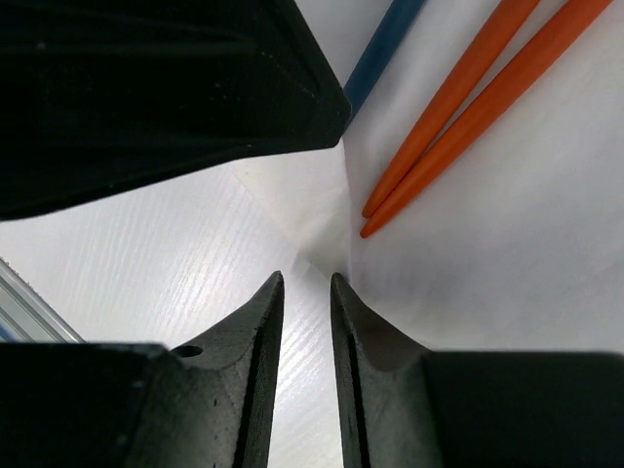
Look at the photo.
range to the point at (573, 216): 111 mm
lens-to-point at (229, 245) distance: 170 mm
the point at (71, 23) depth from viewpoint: 53 mm
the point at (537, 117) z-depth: 107 mm
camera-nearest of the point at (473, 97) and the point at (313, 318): The point at (473, 97)
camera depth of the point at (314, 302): 160 mm
